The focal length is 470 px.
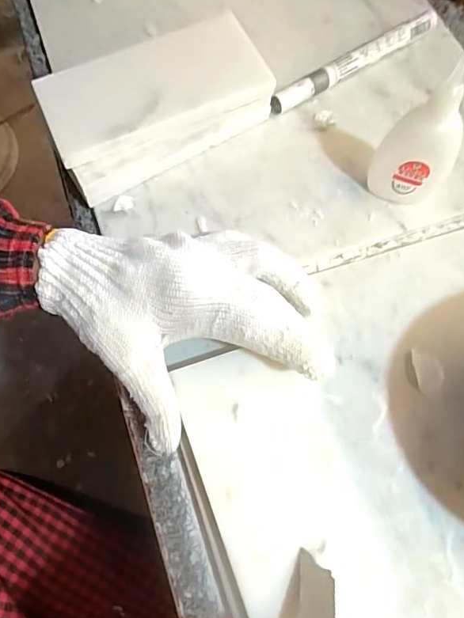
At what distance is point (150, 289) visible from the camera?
0.829ft

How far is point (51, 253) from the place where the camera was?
257 mm

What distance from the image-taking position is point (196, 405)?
0.877ft

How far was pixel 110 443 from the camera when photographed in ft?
3.341

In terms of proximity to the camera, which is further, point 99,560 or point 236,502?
point 99,560

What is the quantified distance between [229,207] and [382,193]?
102mm

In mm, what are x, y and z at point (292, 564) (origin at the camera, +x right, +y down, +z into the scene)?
(30, 133, 232)

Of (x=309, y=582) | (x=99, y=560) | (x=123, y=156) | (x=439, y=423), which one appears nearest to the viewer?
(x=309, y=582)

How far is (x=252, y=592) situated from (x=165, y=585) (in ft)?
0.653

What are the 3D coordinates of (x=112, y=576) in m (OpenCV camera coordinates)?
(-0.103, 0.229, 0.364)

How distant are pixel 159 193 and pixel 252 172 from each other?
67 mm

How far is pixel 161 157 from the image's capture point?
34.2cm

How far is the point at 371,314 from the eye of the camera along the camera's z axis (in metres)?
0.309

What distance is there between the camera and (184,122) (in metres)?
0.327

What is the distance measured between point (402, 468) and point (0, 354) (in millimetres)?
1064

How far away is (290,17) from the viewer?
420 millimetres

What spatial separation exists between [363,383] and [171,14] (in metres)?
0.349

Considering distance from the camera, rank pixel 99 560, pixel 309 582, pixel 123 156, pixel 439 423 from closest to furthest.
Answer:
1. pixel 309 582
2. pixel 439 423
3. pixel 123 156
4. pixel 99 560

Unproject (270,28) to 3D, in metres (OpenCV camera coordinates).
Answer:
(0.025, -0.218, 0.421)

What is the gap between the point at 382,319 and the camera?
1.009ft

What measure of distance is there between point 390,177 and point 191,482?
231 mm

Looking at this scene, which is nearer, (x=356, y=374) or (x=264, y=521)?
(x=264, y=521)

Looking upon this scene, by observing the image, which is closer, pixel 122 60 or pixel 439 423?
pixel 439 423
